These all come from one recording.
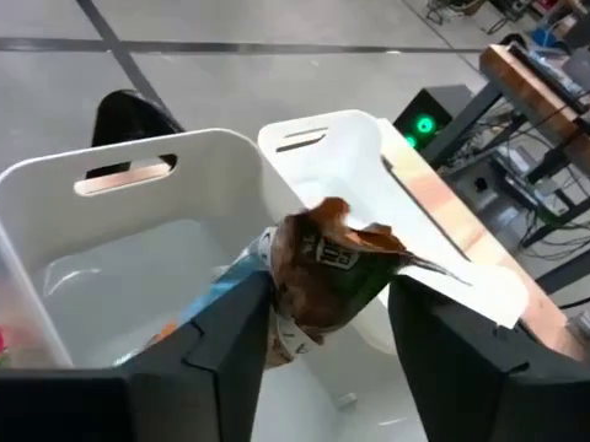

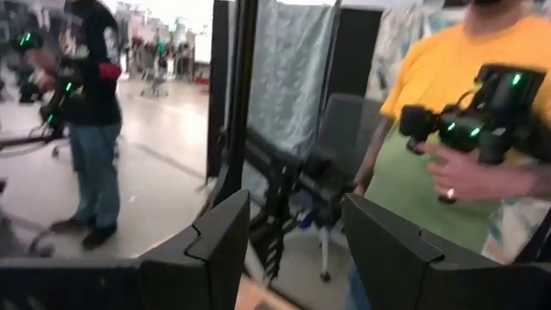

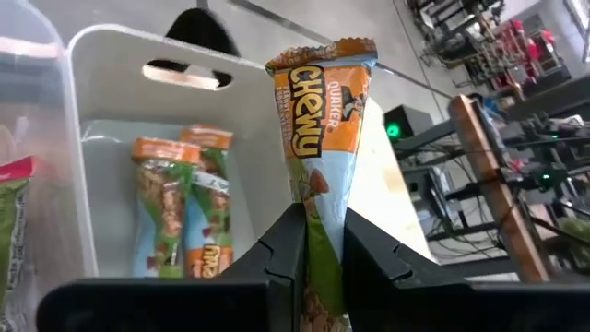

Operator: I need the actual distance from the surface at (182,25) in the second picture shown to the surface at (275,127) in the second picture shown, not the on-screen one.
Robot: About 2362 mm.
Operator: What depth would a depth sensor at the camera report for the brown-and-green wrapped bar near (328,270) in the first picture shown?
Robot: Looks like 92 mm.
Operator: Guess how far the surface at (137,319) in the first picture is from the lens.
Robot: It's about 230 mm away.
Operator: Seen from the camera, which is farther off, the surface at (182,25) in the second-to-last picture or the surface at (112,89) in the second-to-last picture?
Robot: The surface at (182,25) in the second-to-last picture, by depth.
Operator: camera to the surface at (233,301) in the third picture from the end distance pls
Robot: Looks like 85 mm.
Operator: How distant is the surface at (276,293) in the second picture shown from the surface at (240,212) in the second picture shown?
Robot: approx 600 mm
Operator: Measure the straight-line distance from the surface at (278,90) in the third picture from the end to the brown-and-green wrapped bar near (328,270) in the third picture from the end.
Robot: 2036 mm or so.
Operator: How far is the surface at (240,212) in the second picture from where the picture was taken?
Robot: About 85 mm.
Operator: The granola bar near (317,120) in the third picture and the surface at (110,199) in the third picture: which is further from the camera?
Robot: Probably the surface at (110,199) in the third picture.
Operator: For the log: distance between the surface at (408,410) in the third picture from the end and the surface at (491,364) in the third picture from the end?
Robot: Best guess: 170 mm.
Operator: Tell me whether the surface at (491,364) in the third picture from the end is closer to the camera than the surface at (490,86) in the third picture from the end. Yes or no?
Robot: Yes.
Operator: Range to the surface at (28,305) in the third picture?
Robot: It's roughly 134 mm from the lens.
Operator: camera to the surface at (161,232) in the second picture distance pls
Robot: 1854 mm from the camera.
